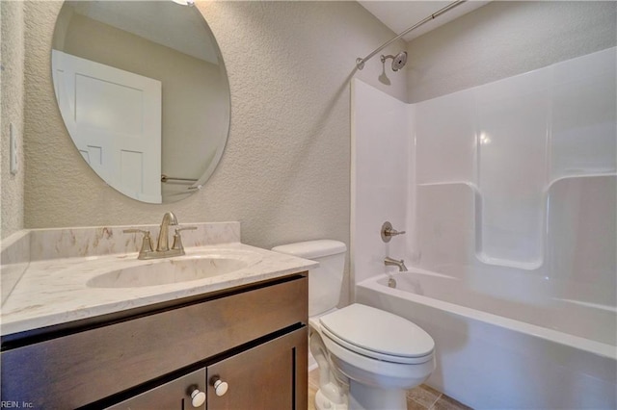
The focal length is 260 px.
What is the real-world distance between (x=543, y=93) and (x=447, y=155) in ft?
2.20

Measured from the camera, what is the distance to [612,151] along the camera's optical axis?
147 centimetres

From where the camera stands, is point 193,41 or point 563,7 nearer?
point 193,41

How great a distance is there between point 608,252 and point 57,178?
8.75 feet

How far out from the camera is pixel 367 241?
1917 millimetres

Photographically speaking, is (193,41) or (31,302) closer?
(31,302)

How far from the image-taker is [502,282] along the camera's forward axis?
182 cm

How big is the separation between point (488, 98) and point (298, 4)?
153cm

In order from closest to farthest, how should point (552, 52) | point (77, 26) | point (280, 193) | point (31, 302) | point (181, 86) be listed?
point (31, 302) → point (77, 26) → point (181, 86) → point (280, 193) → point (552, 52)

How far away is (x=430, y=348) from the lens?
3.23 ft

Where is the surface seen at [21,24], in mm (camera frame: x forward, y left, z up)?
(781, 878, 553)

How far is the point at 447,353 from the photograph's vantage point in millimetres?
1364

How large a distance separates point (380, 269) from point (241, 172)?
1.34 m

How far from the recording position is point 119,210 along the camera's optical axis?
962 millimetres

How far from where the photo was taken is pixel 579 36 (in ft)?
5.29

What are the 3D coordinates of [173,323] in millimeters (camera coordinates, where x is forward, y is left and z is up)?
(570, 303, -266)

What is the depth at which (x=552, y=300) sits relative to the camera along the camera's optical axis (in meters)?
1.62

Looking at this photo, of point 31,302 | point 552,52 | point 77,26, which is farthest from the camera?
point 552,52

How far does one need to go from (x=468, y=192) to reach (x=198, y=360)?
82.6 inches

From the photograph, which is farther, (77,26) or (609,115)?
(609,115)

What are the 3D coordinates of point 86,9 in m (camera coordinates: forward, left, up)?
(0.91, 0.79, 0.70)

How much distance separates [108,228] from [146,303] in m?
0.56

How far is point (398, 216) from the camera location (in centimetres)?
221
